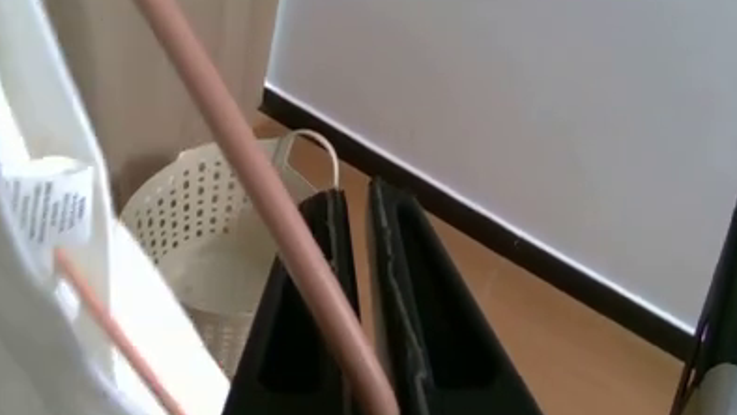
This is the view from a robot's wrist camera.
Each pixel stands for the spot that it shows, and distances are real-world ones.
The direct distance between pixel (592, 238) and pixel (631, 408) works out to thirty-eight centimetres.
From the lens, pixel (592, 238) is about one hundred forty centimetres away.
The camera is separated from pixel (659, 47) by one hundred eleven centimetres.
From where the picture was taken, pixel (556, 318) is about one hundred forty-eight centimetres away.
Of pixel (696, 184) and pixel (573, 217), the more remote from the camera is pixel (573, 217).
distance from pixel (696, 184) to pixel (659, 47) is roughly twenty-eight centimetres
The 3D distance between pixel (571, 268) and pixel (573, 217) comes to fourteen centimetres.
